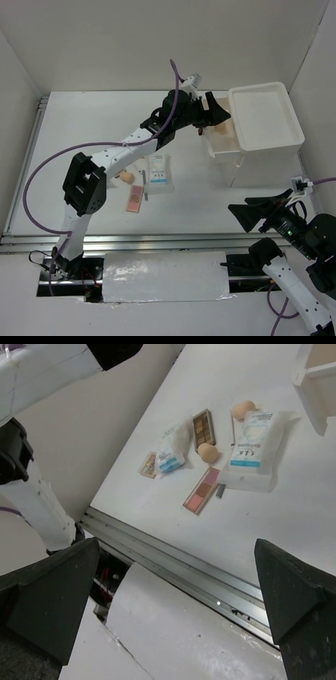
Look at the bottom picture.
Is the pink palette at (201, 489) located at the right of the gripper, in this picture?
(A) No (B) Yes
B
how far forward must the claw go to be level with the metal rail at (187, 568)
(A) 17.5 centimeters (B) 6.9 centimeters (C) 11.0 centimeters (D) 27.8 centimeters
A
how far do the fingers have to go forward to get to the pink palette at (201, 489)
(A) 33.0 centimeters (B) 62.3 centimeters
A
